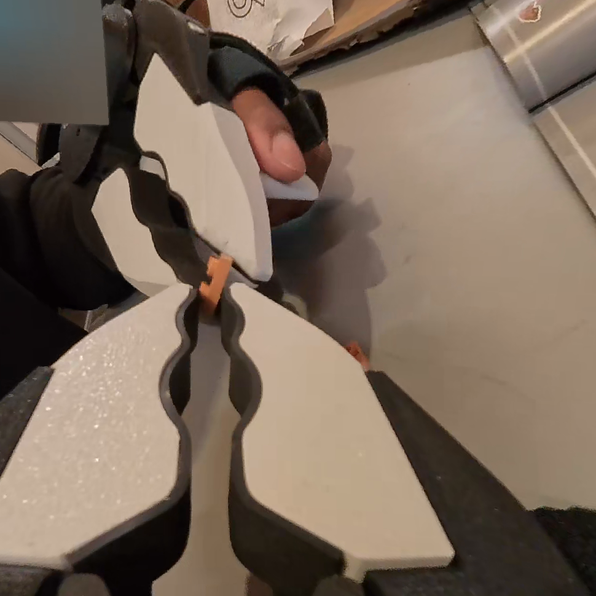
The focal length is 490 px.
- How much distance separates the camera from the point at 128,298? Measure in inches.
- Roughly 14.2 inches from the viewpoint.
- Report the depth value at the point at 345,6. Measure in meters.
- Approximately 0.416 meters.
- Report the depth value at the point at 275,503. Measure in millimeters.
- It's 69 millimeters away.
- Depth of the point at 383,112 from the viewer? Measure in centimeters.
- The depth is 29.5 centimeters.
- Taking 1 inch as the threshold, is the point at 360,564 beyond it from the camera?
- yes
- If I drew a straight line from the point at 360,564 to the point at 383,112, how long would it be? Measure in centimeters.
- Somewhere around 27.0 centimeters.
